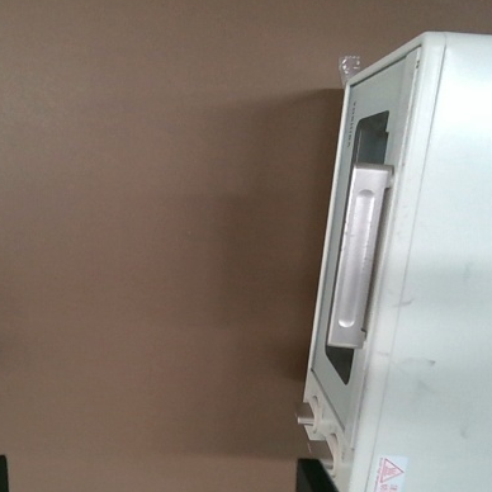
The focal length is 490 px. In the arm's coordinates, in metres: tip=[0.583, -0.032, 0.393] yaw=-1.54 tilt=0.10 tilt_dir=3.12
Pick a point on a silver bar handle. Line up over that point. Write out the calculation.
Silver bar handle: pixel (370, 179)
Going straight down, the gripper lands at: (186, 259)
Gap right in the picture: about 0.133 m
Gap up in the picture: about 0.085 m
Picture right, in the arm's axes = (cos(yaw), sin(yaw)) = (cos(-1.54), sin(-1.54)) = (0.031, -1.000)
Picture up, in the arm's axes = (-sin(yaw), cos(yaw)) = (1.000, 0.031)
Move = gap right * picture right + gap up * picture up = 0.133 * (0.031, -1.000) + 0.085 * (1.000, 0.031) = (0.089, -0.130) m
New position = tip + move = (0.583, -0.032) + (0.089, -0.130) = (0.672, -0.162) m
Distance to move = sqrt(0.089^2 + (-0.130)^2) = 0.158 m
Lined up before the move (within 0.02 m)? 0.158 >= 0.02, so no
